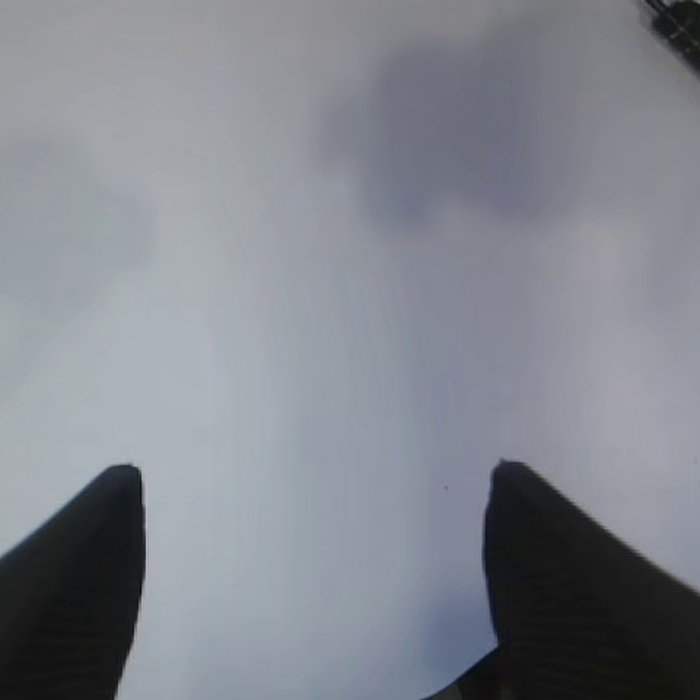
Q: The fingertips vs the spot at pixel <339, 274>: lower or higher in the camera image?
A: lower
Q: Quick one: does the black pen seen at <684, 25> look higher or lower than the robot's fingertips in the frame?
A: higher
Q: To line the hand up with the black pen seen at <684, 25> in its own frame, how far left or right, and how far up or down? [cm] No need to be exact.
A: 14 centimeters to the right, then 8 centimeters up
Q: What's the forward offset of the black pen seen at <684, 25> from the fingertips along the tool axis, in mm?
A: 187 millimeters
